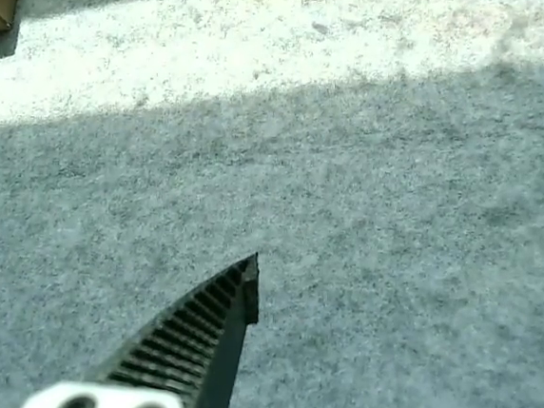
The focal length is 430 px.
Work out how far the spot at column 90, row 63 is from the camera's viewpoint. No need to be exact.
The spot at column 90, row 63 sits about 236mm away.

How far away from the viewer does the spot at column 347, row 344 sit? No need to be exact.
Somewhere near 160mm.

Distance, the spot at column 151, row 162 to the spot at column 167, row 361? No need to be exact.
About 135mm, straight-line.

Can you tell how far the spot at column 378, row 171 is from the camera? No need to be exact.
I'd estimate 183mm.

At what distance from the camera does the spot at column 207, row 255 appear? No need to be exact.
I'd say 183mm.

